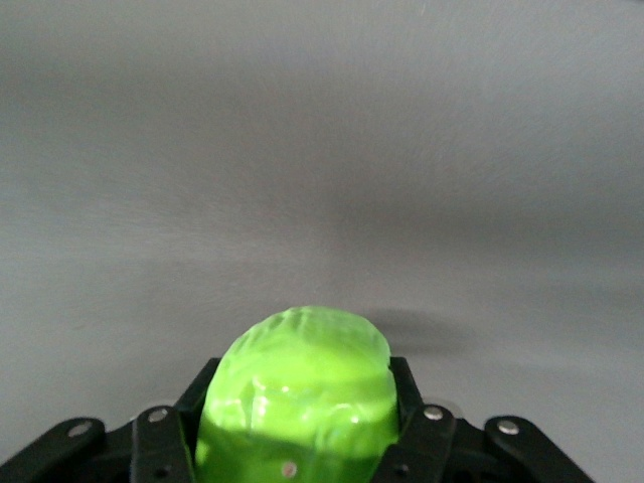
Find the depth of the apple near (303, 386). Answer in a sentence. The camera sees the apple near (303, 386) at a depth of 11.3 centimetres.
Using depth, how far is the apple near (303, 386) from the spot at (188, 283)? Answer in a sentence. The direct distance between the apple near (303, 386) and the spot at (188, 283) works out to 11.2 centimetres.
depth of the spot at (50, 288)
Answer in a sentence. Measured from the camera, the spot at (50, 288) is 20.5 centimetres away.
The spot at (594, 166) is how far from the camera? Answer in a sentence. Looking through the camera, the spot at (594, 166) is about 19.6 centimetres away.
